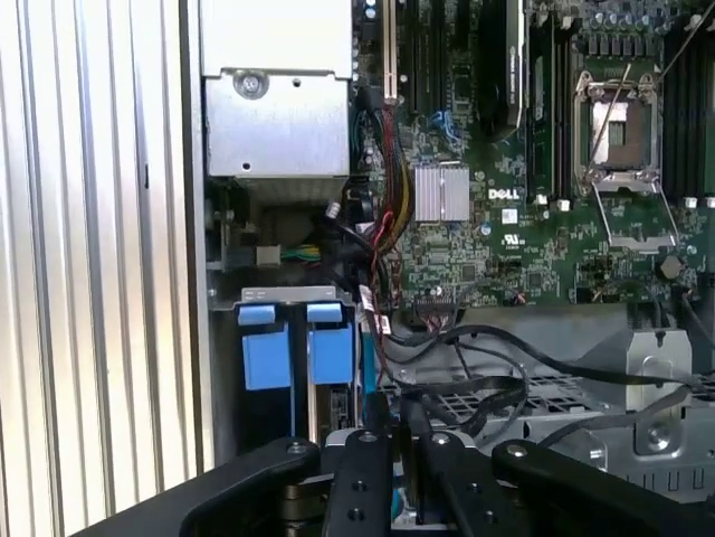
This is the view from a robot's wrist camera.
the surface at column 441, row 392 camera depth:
0.351 metres
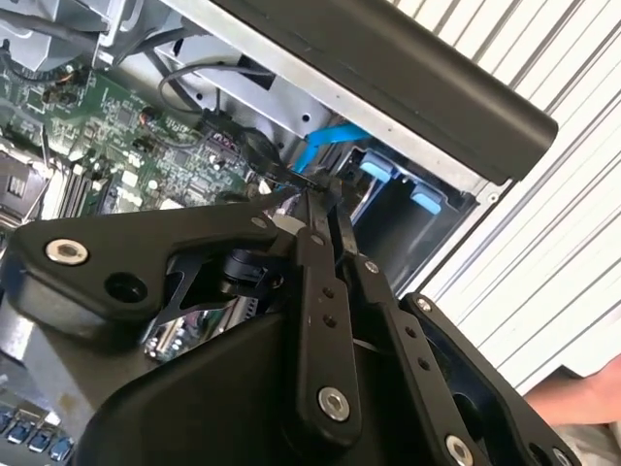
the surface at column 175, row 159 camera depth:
0.350 metres
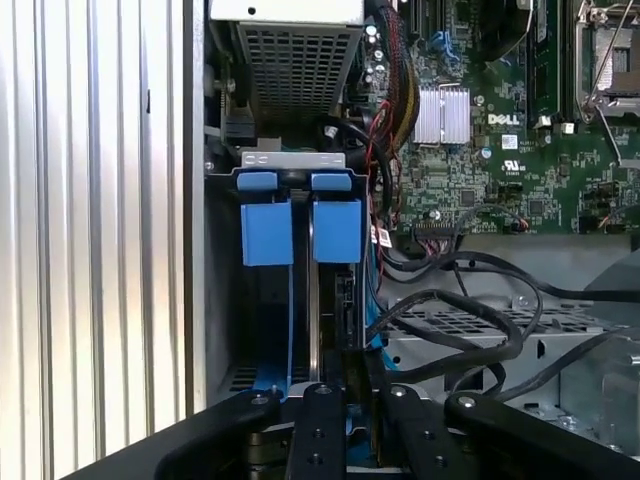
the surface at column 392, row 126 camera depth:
0.246 metres
